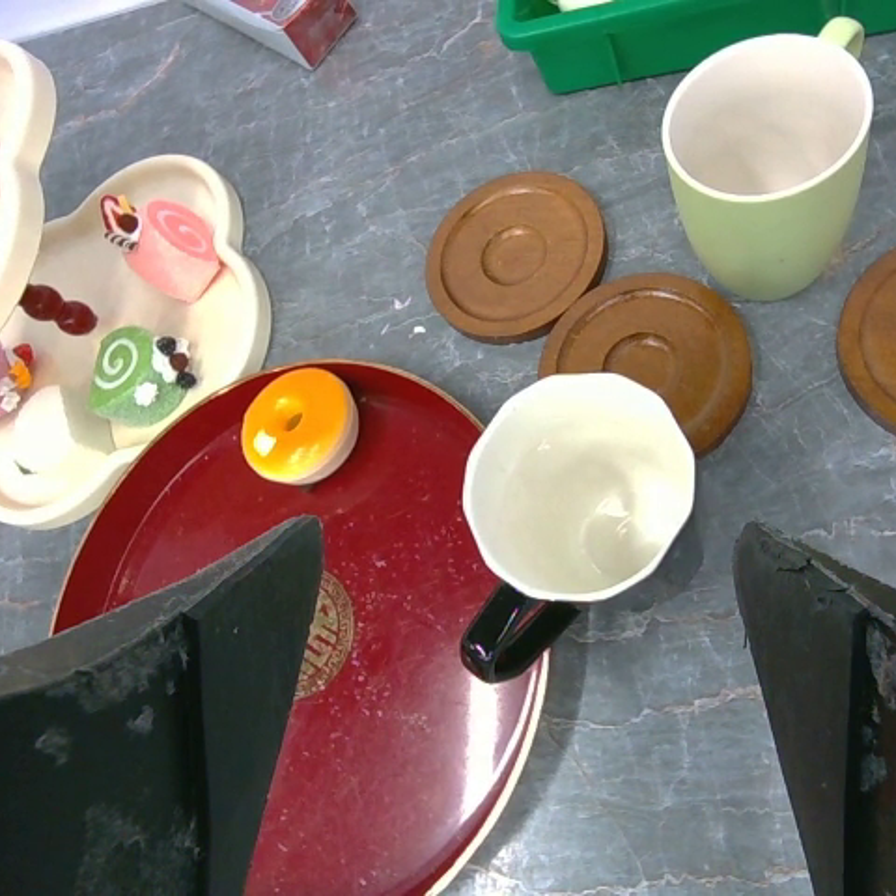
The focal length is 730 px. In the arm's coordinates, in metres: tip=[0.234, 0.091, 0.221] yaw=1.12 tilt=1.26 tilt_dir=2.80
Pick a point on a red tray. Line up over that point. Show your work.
Red tray: pixel (402, 755)
Spot straight below the gripper: (672, 641)
Gap right in the picture ~ -0.134 m
Gap up in the picture ~ -0.049 m
Picture right, in the arm's axes = (cos(yaw), sin(yaw)) = (cos(1.12), sin(1.12)) = (0.436, 0.900)
Picture up, in the arm's axes = (-sin(yaw), cos(yaw)) = (-0.900, 0.436)
Move = gap right * picture right + gap up * picture up = -0.134 * (0.436, 0.900) + (-0.049) * (-0.900, 0.436) = (-0.014, -0.142) m
Target = tip + move = (0.234, 0.091) + (-0.014, -0.142) = (0.220, -0.051) m
Length of the move = sqrt((-0.014)**2 + (-0.142)**2) = 0.143 m
Lined up to begin with (within 0.02 m)? 0.143 >= 0.02, so no
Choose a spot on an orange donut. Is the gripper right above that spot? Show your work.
Orange donut: pixel (303, 419)
Spot straight below the gripper: (672, 641)
Gap right in the picture ~ -0.187 m
Gap up in the picture ~ 0.123 m
Picture right, in the arm's axes = (cos(yaw), sin(yaw)) = (cos(1.12), sin(1.12)) = (0.436, 0.900)
Picture up, in the arm's axes = (-sin(yaw), cos(yaw)) = (-0.900, 0.436)
Move = gap right * picture right + gap up * picture up = -0.187 * (0.436, 0.900) + 0.123 * (-0.900, 0.436) = (-0.192, -0.115) m
Target = tip + move = (0.234, 0.091) + (-0.192, -0.115) = (0.042, -0.024) m
Length of the move = sqrt((-0.192)**2 + (-0.115)**2) = 0.224 m
Lined up (within 0.02 m)? 0.224 >= 0.02, so no
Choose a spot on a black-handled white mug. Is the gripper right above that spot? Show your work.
Black-handled white mug: pixel (581, 471)
Spot straight below the gripper: (672, 641)
Gap right in the picture ~ -0.015 m
Gap up in the picture ~ 0.052 m
Picture right, in the arm's axes = (cos(yaw), sin(yaw)) = (cos(1.12), sin(1.12)) = (0.436, 0.900)
Picture up, in the arm's axes = (-sin(yaw), cos(yaw)) = (-0.900, 0.436)
Move = gap right * picture right + gap up * picture up = -0.015 * (0.436, 0.900) + 0.052 * (-0.900, 0.436) = (-0.053, 0.009) m
Target = tip + move = (0.234, 0.091) + (-0.053, 0.009) = (0.181, 0.100) m
Length of the move = sqrt((-0.053)**2 + 0.009**2) = 0.054 m
Lined up (within 0.02 m)? 0.054 >= 0.02, so no
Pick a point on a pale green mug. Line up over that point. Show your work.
Pale green mug: pixel (768, 120)
Spot straight below the gripper: (672, 641)
Gap right in the picture ~ 0.070 m
Gap up in the picture ~ 0.222 m
Picture right, in the arm's axes = (cos(yaw), sin(yaw)) = (cos(1.12), sin(1.12)) = (0.436, 0.900)
Picture up, in the arm's axes = (-sin(yaw), cos(yaw)) = (-0.900, 0.436)
Move = gap right * picture right + gap up * picture up = 0.070 * (0.436, 0.900) + 0.222 * (-0.900, 0.436) = (-0.169, 0.160) m
Target = tip + move = (0.234, 0.091) + (-0.169, 0.160) = (0.065, 0.251) m
Length of the move = sqrt((-0.169)**2 + 0.160**2) = 0.233 m
Lined up to begin with (within 0.02 m)? 0.233 >= 0.02, so no
